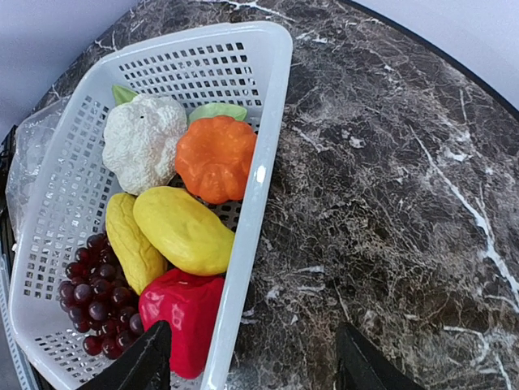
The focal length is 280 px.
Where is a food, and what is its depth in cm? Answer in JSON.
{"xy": [188, 233], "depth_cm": 21.9}
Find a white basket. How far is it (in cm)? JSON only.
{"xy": [237, 64], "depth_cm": 24.8}
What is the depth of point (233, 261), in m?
0.151
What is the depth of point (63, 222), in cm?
27.0
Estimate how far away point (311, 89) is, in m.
0.295
